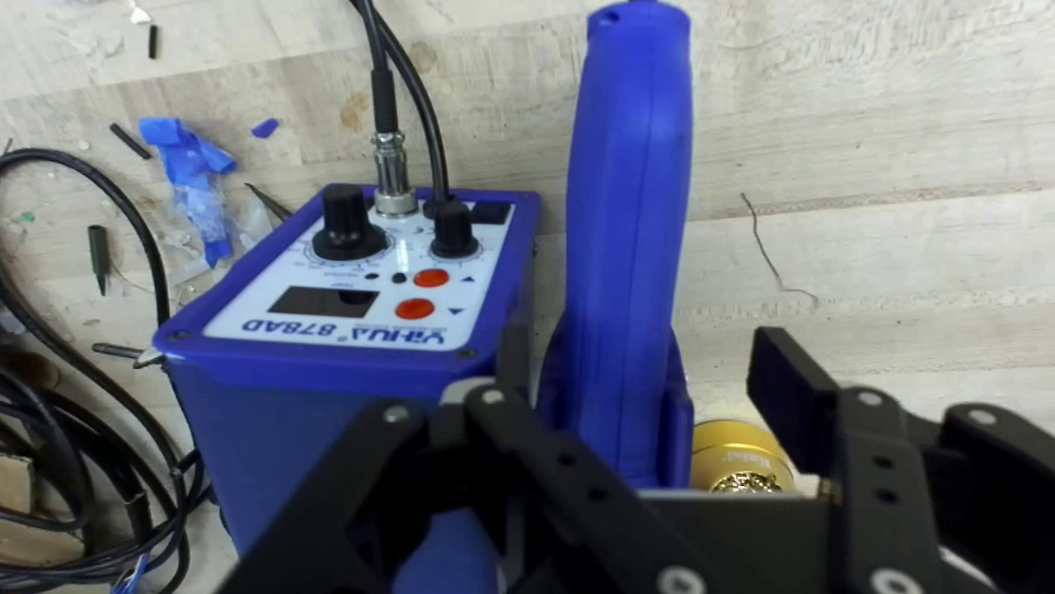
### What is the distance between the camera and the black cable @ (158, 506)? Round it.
0.40m

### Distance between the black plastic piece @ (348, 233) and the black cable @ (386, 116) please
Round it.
0.05m

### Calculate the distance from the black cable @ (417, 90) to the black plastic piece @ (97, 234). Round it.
0.20m

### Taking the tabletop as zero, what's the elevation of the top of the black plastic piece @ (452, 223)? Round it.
0.07m

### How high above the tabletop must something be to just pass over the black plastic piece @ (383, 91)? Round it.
0.03m

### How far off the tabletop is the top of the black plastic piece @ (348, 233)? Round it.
0.08m

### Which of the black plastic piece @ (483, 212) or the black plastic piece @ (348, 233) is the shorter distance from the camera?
The black plastic piece @ (348, 233)

